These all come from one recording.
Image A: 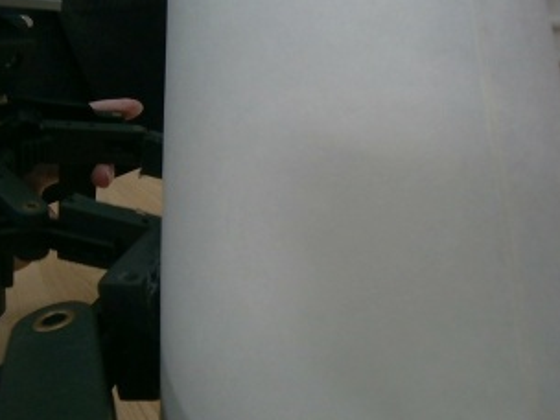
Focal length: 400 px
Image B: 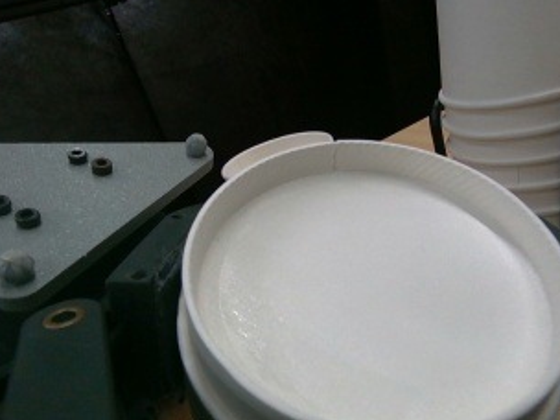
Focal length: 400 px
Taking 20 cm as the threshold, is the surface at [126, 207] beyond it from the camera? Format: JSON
{"value": false}
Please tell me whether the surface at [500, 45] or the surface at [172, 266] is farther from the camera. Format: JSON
{"value": "surface at [500, 45]"}
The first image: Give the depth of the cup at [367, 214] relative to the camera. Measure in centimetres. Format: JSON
{"value_cm": 5.8}
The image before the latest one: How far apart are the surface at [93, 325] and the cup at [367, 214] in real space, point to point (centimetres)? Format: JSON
{"value_cm": 5.1}
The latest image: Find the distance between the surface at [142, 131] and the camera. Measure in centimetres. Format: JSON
{"value_cm": 115.1}
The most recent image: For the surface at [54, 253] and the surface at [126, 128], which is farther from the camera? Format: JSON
{"value": "surface at [126, 128]"}
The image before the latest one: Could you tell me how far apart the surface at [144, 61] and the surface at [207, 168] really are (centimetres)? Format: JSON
{"value_cm": 122.6}
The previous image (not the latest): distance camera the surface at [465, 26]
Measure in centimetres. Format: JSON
{"value_cm": 6.0}
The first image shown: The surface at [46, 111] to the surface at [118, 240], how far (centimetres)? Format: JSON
{"value_cm": 10.6}
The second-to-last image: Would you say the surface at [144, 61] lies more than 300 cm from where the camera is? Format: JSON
{"value": false}
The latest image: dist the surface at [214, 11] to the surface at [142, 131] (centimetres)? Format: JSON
{"value_cm": 38.9}
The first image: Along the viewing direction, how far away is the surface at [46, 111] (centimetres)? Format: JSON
{"value_cm": 20.5}
